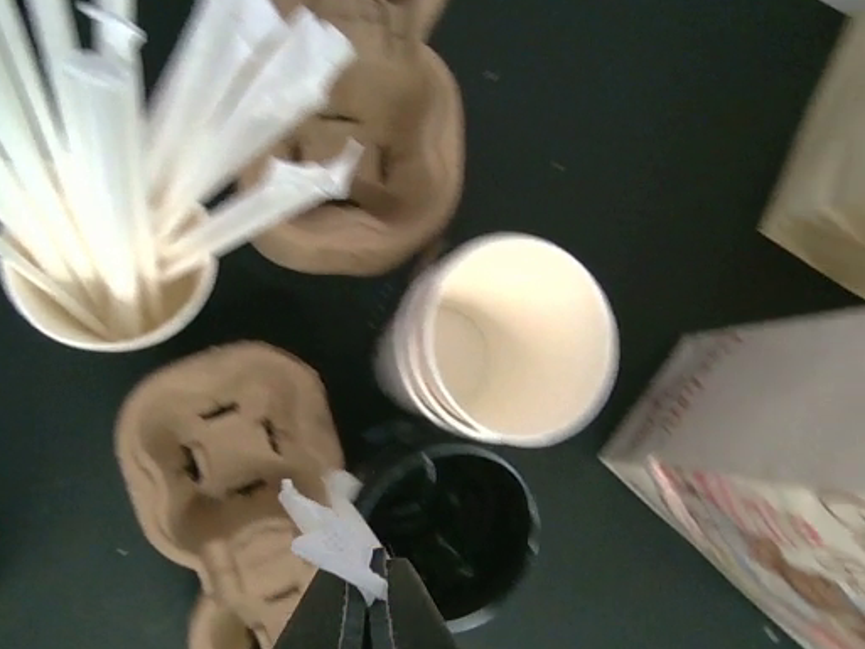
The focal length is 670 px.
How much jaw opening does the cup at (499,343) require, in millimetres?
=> 96
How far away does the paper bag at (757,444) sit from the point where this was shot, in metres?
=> 0.324
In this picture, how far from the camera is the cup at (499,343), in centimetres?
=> 36.8
